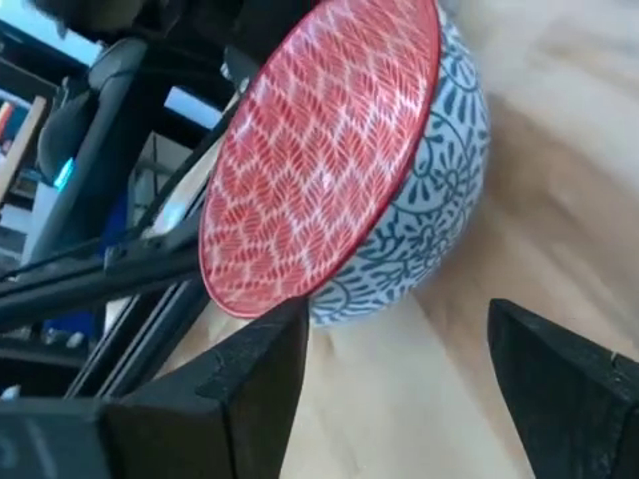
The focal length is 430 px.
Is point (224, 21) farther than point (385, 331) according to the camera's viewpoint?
Yes

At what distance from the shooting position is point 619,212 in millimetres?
113

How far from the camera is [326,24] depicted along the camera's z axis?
0.558 ft

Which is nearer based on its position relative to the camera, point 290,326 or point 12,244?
point 290,326

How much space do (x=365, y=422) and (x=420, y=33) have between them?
138 millimetres

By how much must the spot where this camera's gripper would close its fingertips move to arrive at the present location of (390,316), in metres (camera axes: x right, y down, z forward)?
(0.008, 0.011, 0.063)

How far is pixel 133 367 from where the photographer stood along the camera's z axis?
349mm

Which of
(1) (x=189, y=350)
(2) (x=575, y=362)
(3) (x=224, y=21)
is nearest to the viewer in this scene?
(2) (x=575, y=362)

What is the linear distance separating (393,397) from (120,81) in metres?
0.59

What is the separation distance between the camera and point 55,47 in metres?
1.15

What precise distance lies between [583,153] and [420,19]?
2.62 inches

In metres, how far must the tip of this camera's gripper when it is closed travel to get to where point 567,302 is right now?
0.05

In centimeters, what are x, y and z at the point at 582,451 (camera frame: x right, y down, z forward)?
(4.2, 3.4, 6.4)

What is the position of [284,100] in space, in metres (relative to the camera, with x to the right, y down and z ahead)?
(-0.014, -0.059, 0.184)

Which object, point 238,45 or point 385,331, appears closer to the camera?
point 385,331

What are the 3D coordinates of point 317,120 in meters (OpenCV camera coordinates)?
(0.000, -0.047, 0.171)

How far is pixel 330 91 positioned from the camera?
0.17 meters

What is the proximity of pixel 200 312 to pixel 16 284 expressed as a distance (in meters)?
0.11

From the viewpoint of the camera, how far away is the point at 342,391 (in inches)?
6.99

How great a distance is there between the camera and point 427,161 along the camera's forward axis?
0.391 feet

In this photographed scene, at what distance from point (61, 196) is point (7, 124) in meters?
2.10

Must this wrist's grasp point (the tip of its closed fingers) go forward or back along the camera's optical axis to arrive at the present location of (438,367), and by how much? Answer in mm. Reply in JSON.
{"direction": "forward", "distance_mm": 37}

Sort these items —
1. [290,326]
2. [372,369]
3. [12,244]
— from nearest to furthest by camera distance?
[290,326] → [372,369] → [12,244]

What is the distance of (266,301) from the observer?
0.493 feet

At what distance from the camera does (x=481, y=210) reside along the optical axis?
151 mm

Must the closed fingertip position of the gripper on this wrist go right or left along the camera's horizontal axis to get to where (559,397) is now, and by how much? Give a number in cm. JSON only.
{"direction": "right", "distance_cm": 2.0}

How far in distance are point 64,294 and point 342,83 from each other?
0.21 m
